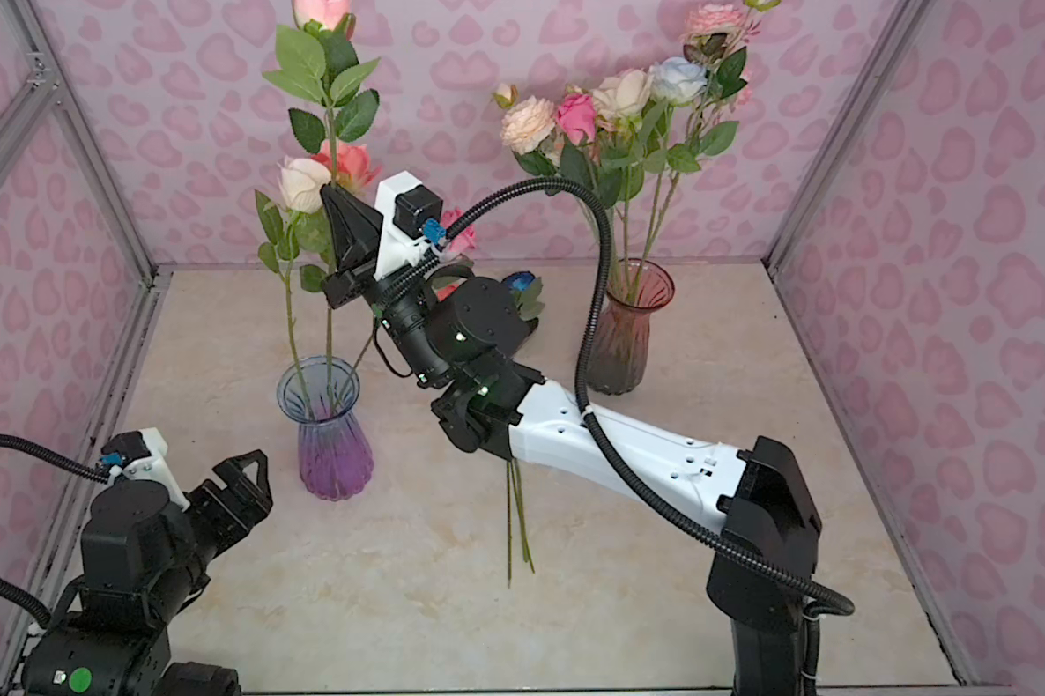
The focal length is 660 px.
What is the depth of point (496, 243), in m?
1.242
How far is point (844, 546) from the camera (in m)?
0.889
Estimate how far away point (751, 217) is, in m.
1.193
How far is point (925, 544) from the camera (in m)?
0.918
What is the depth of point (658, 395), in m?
1.057
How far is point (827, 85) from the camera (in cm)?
99.6
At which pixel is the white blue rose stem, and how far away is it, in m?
(671, 135), 0.849 m
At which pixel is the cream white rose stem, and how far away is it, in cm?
(630, 91), 79.0 cm
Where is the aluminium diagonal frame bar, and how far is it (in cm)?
(32, 91), 91.4 cm
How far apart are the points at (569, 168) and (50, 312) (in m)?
0.783
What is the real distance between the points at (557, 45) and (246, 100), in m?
0.474
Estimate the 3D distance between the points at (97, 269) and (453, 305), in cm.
85.2
